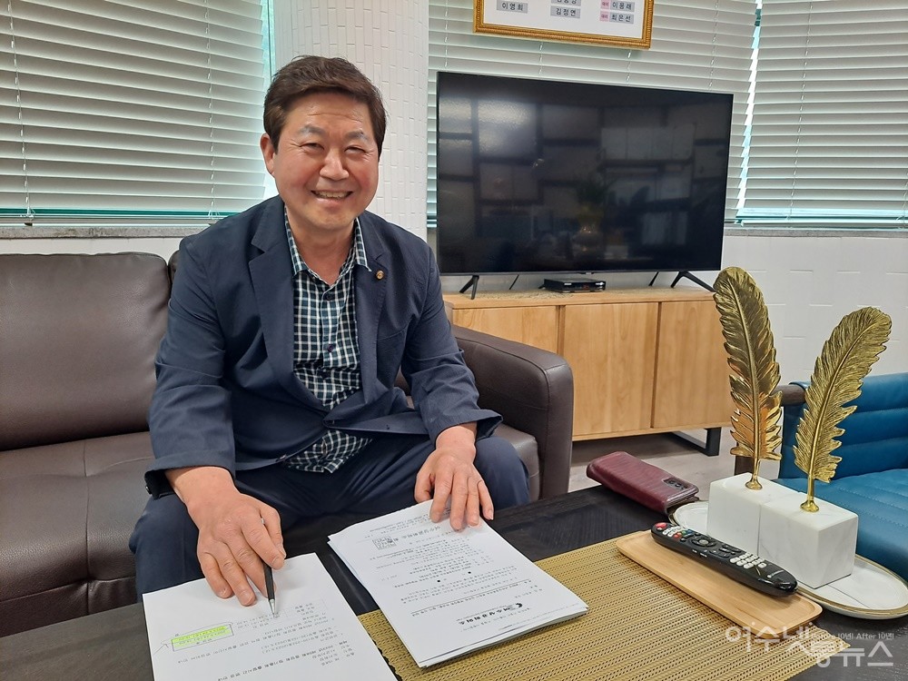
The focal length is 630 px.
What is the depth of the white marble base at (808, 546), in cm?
78.9
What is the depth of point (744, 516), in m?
0.82
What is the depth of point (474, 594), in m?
0.79
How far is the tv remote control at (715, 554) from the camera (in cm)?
79.1
